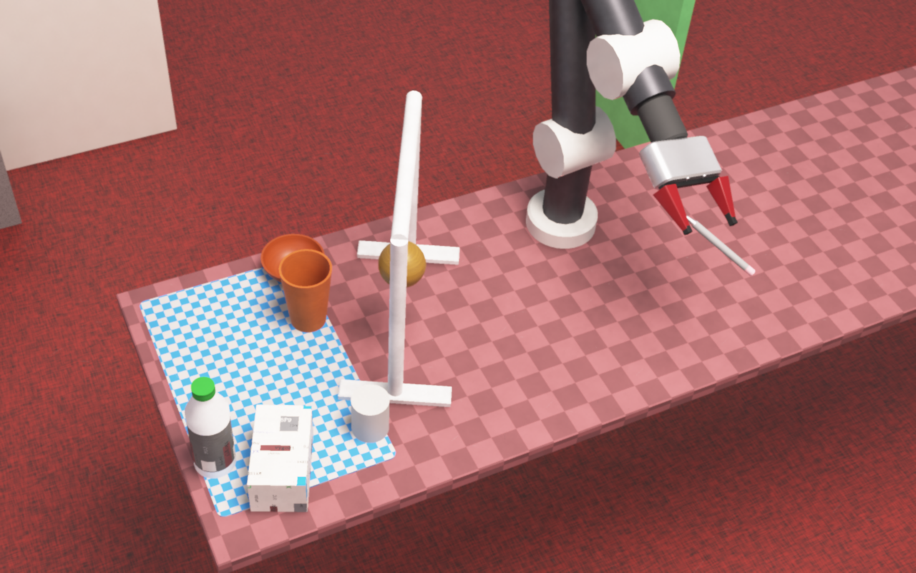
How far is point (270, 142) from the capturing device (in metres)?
3.274

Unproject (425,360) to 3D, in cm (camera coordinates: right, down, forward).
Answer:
(-4.8, 10.9, 177.8)

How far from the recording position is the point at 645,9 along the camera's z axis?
302.6 centimetres

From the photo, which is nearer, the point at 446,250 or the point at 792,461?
the point at 446,250

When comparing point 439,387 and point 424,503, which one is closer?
point 439,387

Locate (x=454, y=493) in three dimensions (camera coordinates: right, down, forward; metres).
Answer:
(-0.007, 0.439, 2.556)

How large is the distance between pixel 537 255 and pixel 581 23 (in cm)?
39.7

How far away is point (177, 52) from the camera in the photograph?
11.527 feet

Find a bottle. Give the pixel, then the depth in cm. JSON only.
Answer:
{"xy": [210, 430], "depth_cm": 153.8}

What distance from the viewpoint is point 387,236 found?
194.6cm

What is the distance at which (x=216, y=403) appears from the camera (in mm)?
1530

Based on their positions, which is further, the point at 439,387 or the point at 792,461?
the point at 792,461

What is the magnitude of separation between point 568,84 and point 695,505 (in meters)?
1.162

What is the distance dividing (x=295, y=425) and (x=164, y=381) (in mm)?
242

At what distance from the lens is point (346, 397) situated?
1711 millimetres

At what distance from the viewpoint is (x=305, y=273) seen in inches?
70.28

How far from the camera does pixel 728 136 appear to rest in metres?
2.160

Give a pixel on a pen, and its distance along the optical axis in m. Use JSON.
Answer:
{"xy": [721, 246], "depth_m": 1.599}

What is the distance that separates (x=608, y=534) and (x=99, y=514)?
105.0 centimetres
